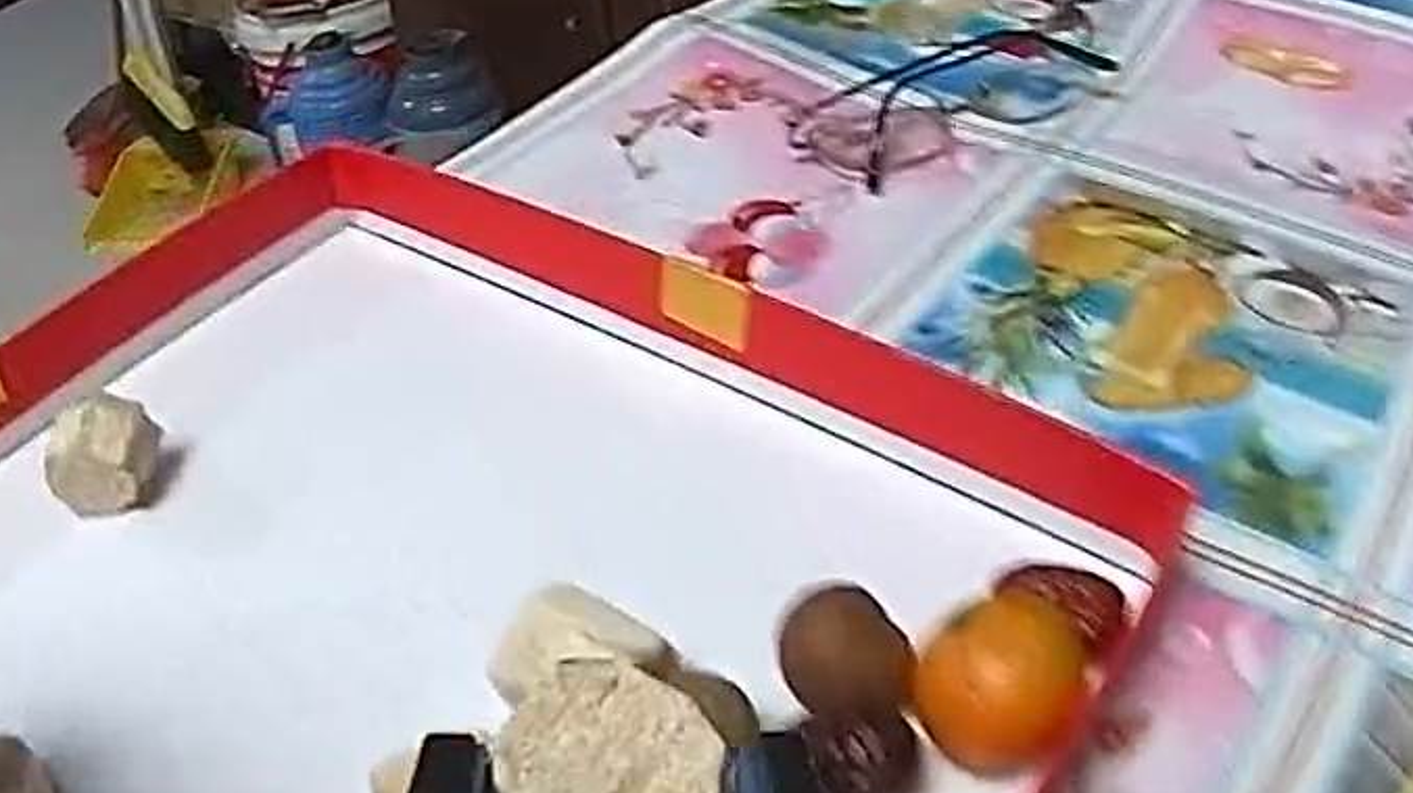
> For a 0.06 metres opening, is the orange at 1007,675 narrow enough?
Yes.
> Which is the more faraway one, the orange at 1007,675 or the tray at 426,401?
The tray.
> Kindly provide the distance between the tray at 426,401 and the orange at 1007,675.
158 millimetres.
